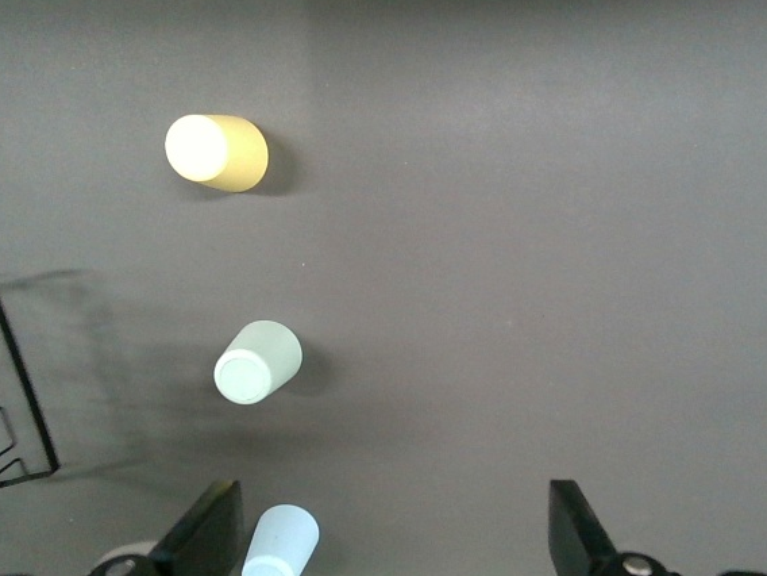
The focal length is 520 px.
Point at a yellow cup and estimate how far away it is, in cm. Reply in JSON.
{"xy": [219, 150], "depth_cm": 45.4}
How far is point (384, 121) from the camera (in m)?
0.528
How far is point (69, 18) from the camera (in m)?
0.510
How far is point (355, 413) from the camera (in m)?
0.602
